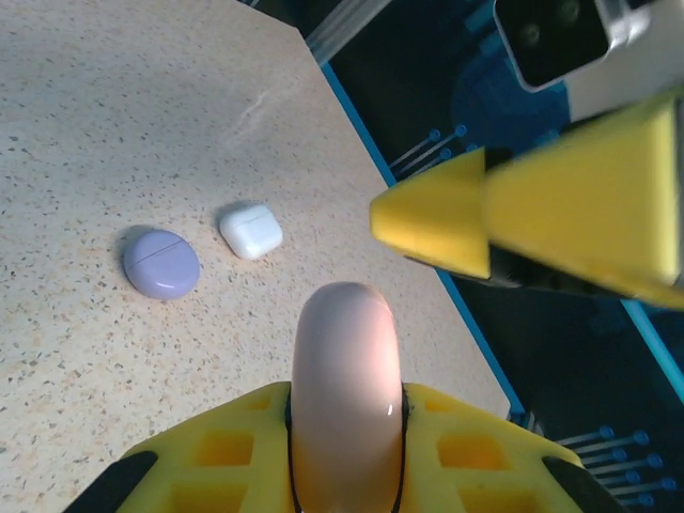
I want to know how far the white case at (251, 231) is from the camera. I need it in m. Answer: Roughly 0.346 m.
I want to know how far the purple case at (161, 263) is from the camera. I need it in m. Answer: Roughly 0.268 m.
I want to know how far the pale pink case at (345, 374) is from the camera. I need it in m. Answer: Roughly 0.068 m.
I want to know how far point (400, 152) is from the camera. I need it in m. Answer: Roughly 0.724 m.
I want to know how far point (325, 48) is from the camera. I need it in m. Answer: Roughly 0.739 m.
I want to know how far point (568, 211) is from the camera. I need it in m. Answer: Roughly 0.090 m.
